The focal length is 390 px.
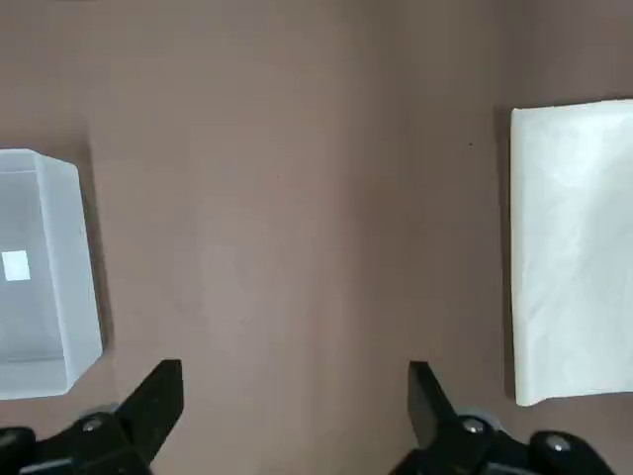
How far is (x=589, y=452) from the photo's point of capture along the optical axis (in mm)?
87

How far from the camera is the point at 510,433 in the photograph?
0.646m

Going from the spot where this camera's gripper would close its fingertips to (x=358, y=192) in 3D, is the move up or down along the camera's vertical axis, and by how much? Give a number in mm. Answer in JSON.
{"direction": "up", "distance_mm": 129}

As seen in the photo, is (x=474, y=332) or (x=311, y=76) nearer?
(x=311, y=76)

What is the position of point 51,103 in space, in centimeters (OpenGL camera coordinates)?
(-39.7, 20.8, -56.6)

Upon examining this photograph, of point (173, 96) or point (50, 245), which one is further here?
point (173, 96)

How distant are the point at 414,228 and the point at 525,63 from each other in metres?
0.300

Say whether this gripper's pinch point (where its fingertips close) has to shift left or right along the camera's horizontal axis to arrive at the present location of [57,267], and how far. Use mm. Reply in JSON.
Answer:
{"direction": "left", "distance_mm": 331}

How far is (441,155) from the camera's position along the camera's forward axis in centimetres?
59.1

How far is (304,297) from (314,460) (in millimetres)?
281

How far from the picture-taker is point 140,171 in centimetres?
58.1

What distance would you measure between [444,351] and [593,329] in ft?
0.809

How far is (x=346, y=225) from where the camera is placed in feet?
1.963

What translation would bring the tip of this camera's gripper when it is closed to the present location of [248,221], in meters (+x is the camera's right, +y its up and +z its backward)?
(-0.099, 0.084, -0.437)

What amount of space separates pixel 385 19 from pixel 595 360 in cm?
64.0

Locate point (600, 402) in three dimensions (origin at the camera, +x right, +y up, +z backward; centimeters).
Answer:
(47.9, -27.0, -64.5)

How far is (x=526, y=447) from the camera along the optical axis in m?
0.096

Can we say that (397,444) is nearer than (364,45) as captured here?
No

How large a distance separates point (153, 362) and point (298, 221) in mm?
326

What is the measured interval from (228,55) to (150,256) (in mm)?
327

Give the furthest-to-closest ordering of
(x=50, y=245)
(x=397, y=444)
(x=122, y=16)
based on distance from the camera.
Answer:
(x=397, y=444), (x=122, y=16), (x=50, y=245)

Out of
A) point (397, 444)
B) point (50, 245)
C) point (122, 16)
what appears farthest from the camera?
point (397, 444)

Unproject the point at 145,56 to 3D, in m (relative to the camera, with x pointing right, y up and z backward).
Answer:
(-0.255, 0.276, -0.563)

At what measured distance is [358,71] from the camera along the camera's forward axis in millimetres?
574

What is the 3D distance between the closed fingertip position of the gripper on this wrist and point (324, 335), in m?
0.472

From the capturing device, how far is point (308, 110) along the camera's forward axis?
22.75 inches

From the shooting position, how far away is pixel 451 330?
62.2 centimetres
